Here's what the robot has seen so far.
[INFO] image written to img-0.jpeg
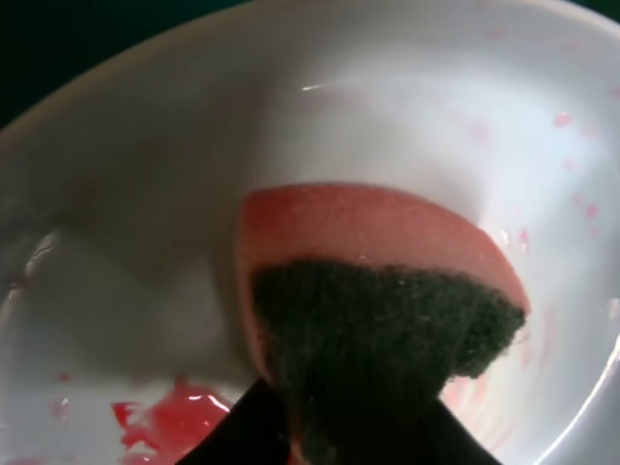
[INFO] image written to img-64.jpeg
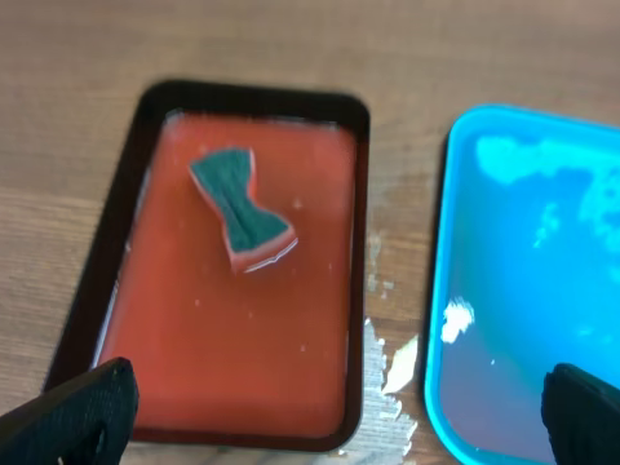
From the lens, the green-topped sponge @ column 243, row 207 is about 12.4 inches away.
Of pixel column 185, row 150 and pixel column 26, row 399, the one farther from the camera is pixel column 185, row 150.
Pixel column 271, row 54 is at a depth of 16.6 inches.
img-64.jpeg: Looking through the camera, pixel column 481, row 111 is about 14.6 inches away.
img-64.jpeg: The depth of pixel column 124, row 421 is 3.7 inches.
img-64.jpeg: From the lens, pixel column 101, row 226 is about 11.8 inches away.
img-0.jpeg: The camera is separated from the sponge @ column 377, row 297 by 2.8 inches.
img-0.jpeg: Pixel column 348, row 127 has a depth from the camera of 3.0 inches.
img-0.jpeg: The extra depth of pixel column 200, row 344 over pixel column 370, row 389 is 0.8 inches.
